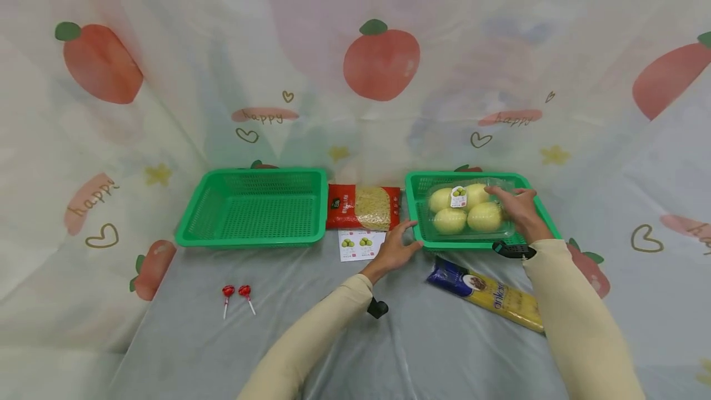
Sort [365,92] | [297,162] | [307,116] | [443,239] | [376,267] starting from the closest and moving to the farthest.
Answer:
[376,267]
[365,92]
[307,116]
[443,239]
[297,162]

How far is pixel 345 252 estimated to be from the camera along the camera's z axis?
0.688 m

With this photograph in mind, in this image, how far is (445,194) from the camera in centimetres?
67.8

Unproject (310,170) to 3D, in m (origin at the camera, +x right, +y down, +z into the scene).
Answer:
(-0.125, -0.092, 0.745)

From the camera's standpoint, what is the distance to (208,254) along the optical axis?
2.233 feet

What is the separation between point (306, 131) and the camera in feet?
2.164

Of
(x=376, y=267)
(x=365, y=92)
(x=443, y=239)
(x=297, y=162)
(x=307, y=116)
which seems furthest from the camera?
(x=297, y=162)

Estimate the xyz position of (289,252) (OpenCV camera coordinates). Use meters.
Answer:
(-0.173, 0.157, 0.692)

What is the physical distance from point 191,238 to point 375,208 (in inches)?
18.72

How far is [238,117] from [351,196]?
37.3cm

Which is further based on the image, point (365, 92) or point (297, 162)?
point (297, 162)

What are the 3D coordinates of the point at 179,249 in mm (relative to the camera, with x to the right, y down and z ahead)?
(-460, 148, 681)

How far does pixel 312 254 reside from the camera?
2.254 ft

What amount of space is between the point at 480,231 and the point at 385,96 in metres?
0.407

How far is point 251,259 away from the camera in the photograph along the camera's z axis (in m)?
0.676

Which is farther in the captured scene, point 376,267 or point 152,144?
point 152,144

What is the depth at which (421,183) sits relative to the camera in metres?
0.764

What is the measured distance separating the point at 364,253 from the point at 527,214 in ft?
1.257

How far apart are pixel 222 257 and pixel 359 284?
423mm

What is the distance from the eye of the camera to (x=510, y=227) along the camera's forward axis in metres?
0.583

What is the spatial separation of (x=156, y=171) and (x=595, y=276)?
105.6 centimetres

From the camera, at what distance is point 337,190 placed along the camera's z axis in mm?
779
